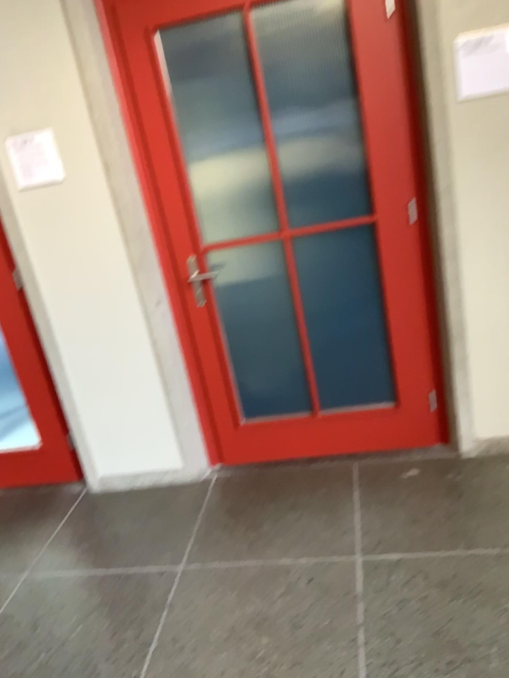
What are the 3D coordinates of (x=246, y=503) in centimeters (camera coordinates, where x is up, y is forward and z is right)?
(-73, 259, -4)

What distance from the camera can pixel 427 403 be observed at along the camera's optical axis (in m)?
2.68

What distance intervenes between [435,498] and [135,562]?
48.9 inches

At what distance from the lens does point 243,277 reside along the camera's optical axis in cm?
356

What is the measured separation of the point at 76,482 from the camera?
3.08 meters

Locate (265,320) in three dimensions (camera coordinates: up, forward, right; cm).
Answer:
(12, 360, 7)

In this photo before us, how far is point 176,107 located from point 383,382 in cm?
199

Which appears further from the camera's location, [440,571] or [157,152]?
[157,152]

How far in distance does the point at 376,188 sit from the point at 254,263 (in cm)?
125

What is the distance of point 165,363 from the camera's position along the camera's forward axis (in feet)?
8.82

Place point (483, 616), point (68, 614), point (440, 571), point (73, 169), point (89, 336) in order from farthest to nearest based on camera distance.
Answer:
1. point (89, 336)
2. point (73, 169)
3. point (68, 614)
4. point (440, 571)
5. point (483, 616)

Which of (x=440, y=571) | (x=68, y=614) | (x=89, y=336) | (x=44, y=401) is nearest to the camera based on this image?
(x=440, y=571)

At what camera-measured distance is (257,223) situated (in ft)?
11.4

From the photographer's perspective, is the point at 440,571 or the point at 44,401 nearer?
the point at 440,571

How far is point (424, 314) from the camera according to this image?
2.54m

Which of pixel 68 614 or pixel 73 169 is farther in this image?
pixel 73 169

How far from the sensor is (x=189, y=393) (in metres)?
2.80

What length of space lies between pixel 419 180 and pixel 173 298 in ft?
3.84

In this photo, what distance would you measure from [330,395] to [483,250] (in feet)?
3.07

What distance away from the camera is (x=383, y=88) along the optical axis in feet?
7.34

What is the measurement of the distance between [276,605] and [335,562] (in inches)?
11.0

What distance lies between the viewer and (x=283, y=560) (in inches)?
86.4

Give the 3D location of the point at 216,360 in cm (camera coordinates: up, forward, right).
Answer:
(-10, 275, -18)
